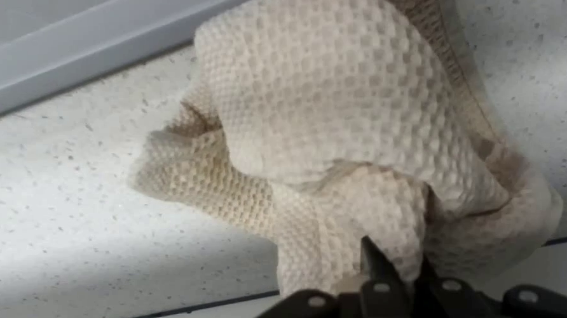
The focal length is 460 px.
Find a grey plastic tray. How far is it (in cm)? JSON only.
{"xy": [133, 26], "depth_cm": 18.8}
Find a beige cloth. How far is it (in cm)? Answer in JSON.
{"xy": [328, 144], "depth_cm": 14.4}
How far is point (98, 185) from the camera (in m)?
0.262
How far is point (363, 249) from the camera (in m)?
0.150
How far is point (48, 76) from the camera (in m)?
0.197
